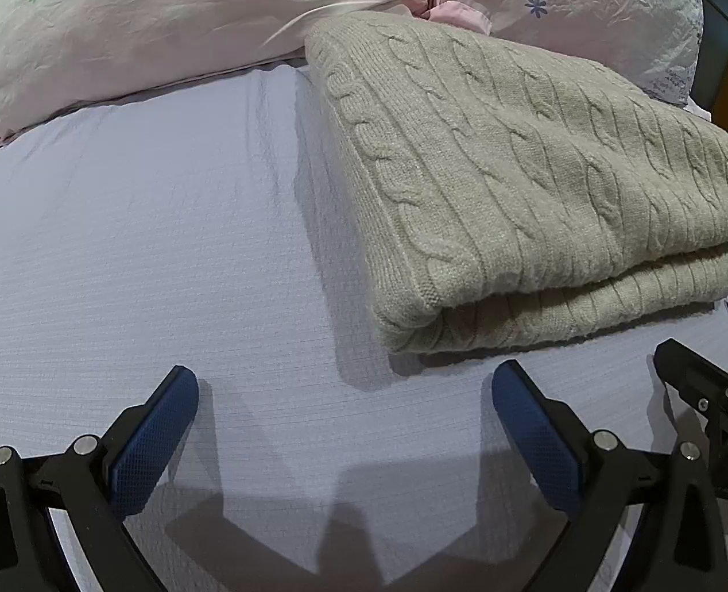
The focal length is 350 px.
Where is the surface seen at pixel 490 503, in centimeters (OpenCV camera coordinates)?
(3.9, 6.4, 9.0)

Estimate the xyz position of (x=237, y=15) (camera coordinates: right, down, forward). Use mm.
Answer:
(-95, -215, 198)

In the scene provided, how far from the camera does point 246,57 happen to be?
0.756 ft

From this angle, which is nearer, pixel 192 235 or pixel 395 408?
pixel 395 408

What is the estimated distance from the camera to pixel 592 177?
104 millimetres

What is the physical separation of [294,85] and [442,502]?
250 millimetres

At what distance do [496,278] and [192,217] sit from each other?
0.130m

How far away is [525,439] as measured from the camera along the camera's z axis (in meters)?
0.084

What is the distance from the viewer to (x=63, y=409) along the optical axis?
0.308 feet

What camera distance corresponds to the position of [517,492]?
9.2 cm

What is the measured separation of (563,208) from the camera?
0.103 m

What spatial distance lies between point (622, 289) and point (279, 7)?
292 mm

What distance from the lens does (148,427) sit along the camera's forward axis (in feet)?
0.236

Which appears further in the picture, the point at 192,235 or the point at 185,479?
the point at 192,235

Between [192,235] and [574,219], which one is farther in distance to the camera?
[192,235]

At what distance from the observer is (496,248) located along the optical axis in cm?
8.6

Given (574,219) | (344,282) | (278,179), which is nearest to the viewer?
(574,219)

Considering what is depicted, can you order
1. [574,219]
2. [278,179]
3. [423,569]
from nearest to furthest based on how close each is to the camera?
[423,569]
[574,219]
[278,179]

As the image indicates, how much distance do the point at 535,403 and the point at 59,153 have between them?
0.319 meters

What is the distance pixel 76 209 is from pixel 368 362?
0.590 ft

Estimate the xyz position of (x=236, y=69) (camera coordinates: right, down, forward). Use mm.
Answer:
(-105, -188, 237)

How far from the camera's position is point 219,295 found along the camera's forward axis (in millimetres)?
125

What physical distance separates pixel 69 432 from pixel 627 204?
225 mm
